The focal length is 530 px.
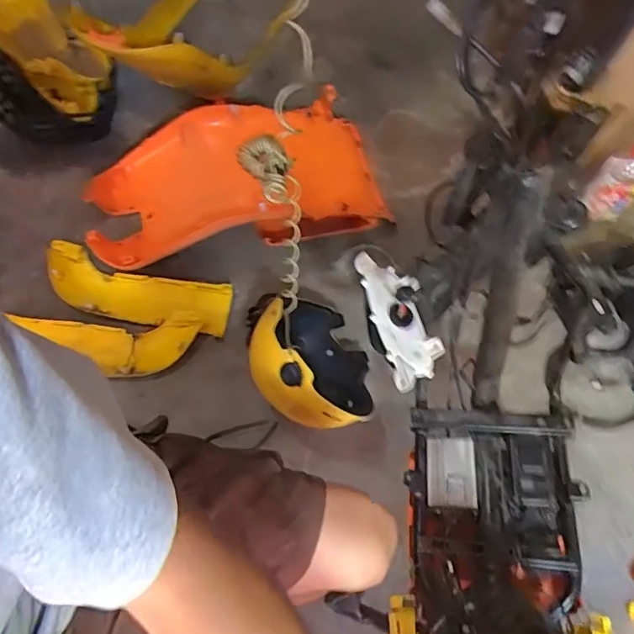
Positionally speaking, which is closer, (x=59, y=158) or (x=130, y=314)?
(x=130, y=314)

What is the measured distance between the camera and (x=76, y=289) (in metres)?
1.011

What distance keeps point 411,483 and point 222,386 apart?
39.1cm

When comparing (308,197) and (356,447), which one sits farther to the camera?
(308,197)

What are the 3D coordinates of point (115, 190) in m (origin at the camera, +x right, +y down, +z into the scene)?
(-0.416, -0.261, 1.093)

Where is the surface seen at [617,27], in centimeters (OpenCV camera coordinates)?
(16.9, -16.3, 29.9)

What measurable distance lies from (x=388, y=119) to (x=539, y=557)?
3.209 feet

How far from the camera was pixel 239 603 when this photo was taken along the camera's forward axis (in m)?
0.284

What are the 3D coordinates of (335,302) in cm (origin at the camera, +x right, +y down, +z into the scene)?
(3.9, -3.0, 109.5)

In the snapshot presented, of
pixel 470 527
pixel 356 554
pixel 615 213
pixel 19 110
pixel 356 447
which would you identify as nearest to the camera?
pixel 356 554

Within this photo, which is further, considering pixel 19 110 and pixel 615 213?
pixel 615 213

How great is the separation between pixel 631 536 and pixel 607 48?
91.3 cm

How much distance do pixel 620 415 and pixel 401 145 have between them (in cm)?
80.3

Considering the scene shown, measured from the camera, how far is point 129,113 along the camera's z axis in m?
1.191

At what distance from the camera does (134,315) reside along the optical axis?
102.0 centimetres

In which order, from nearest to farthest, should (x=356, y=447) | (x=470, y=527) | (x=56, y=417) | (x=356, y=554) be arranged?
(x=56, y=417) < (x=356, y=554) < (x=470, y=527) < (x=356, y=447)

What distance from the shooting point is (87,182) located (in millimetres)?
1094

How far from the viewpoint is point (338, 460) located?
97.5cm

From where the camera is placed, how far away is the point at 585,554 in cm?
91.3

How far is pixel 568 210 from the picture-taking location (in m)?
0.626

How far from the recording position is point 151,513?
0.269m

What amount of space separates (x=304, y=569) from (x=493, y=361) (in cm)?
38.5

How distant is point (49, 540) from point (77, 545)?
0.046 feet
